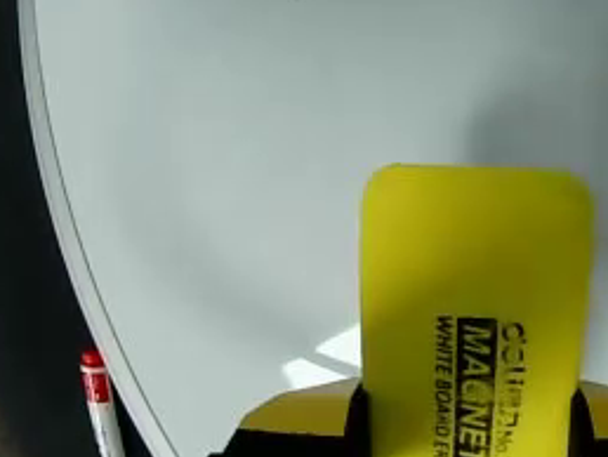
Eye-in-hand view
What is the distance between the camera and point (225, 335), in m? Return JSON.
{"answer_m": 0.219}
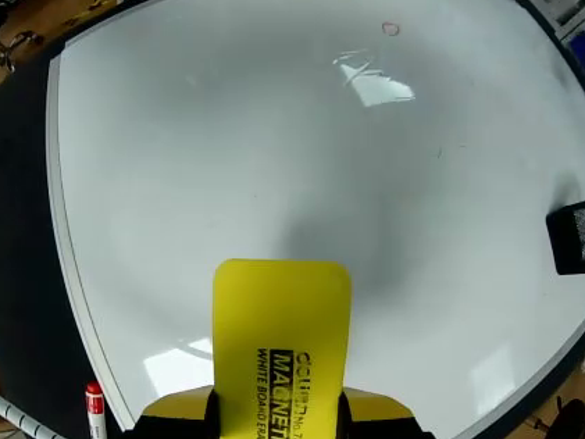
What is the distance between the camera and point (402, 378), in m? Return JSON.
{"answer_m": 0.197}
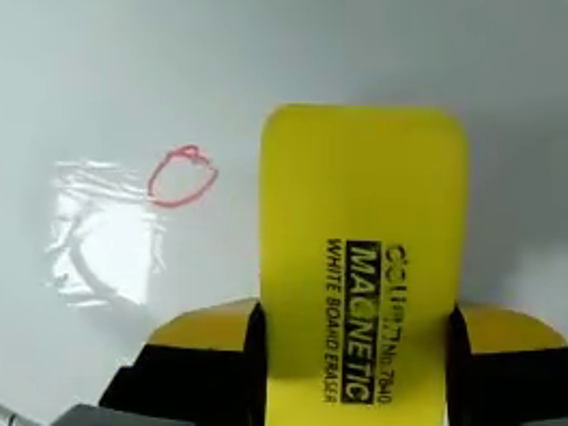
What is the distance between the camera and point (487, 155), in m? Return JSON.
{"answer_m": 0.156}
